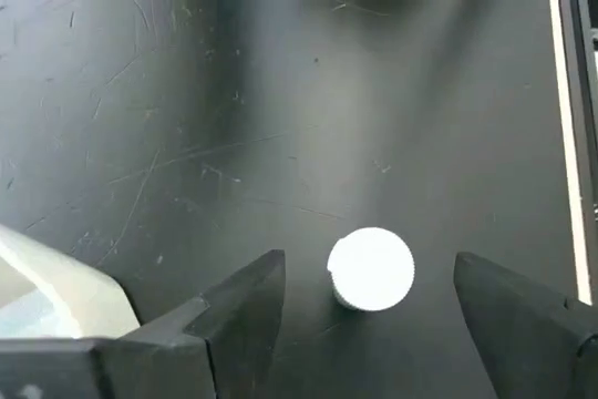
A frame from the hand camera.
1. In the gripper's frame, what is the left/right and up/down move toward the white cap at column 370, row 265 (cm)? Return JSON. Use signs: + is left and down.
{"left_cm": 0.1, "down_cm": 0.1}
